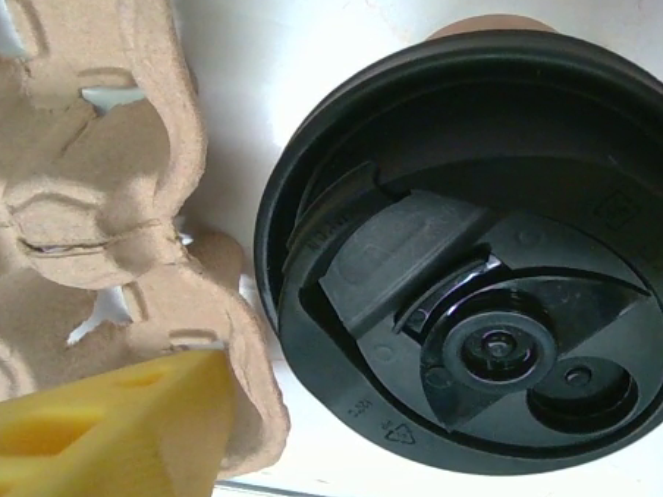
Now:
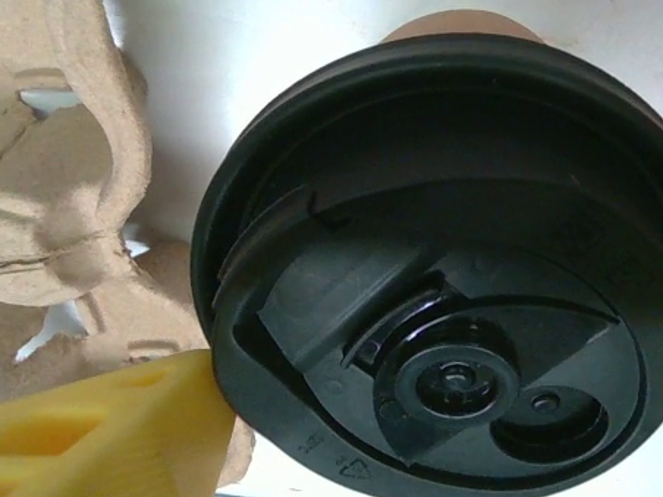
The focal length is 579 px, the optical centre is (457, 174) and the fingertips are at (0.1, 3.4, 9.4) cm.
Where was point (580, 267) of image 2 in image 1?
[615, 242]
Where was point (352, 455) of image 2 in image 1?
[398, 419]
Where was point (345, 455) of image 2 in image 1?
[391, 419]
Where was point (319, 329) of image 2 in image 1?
[374, 296]
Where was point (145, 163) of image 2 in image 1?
[201, 154]
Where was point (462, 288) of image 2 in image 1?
[506, 259]
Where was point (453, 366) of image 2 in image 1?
[496, 334]
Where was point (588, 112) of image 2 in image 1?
[628, 100]
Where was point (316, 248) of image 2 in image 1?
[376, 219]
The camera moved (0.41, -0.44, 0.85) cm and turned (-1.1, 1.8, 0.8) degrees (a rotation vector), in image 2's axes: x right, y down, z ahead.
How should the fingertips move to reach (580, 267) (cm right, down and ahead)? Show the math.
Same point in image 1: (615, 242)
Lens distortion: small
With the camera's turn undone = (615, 242) rotated by (1.1, -1.8, -0.8) degrees = (596, 228)
Shift in y = 228 - 267 = -39 px
Pixels from centre = 228 - 174 = 54 px
Depth = (focal length * move down - pixels from centre * move ahead) / shift = (579 * (-0.44) - 54 * 0.85) / (-39) = (-254.76 - 45.9) / (-39) = -300.66 / (-39) = 7.7 cm
Right of the camera = (x - centre x) * depth / focal length = (580 - 457) * 7.7 / 579 = 1.6 cm
Down from the camera = (y - centre y) * depth / focal length = (267 - 174) * 7.7 / 579 = 1.2 cm
From the fingertips = (right, down, depth) - fingertips = (1.6, 1.2, 7.7) - (0.1, 3.4, 9.4) = (1.5, -2.2, -1.7) cm
Between the fingers? no
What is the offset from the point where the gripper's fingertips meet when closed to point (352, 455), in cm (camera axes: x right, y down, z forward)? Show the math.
Same point in image 1: (398, 419)
Lens distortion: small
With the camera's turn undone = (398, 419) rotated by (1.1, -1.8, -0.8) degrees = (383, 408)
Shift in y = 408 - 455 = -47 px
Pixels from centre = 408 - 174 = 234 px
Depth = (focal length * move down - pixels from centre * move ahead) / shift = (579 * (-0.44) - 234 * 0.85) / (-47) = (-254.76 - 198.9) / (-47) = -453.66 / (-47) = 9.7 cm
Right of the camera = (x - centre x) * depth / focal length = (352 - 457) * 9.7 / 579 = -1.8 cm
Down from the camera = (y - centre y) * depth / focal length = (455 - 174) * 9.7 / 579 = 4.7 cm
From the fingertips = (right, down, depth) - fingertips = (-1.8, 4.7, 9.7) - (0.1, 3.4, 9.4) = (-1.9, 1.3, 0.3) cm
Between the fingers? maybe
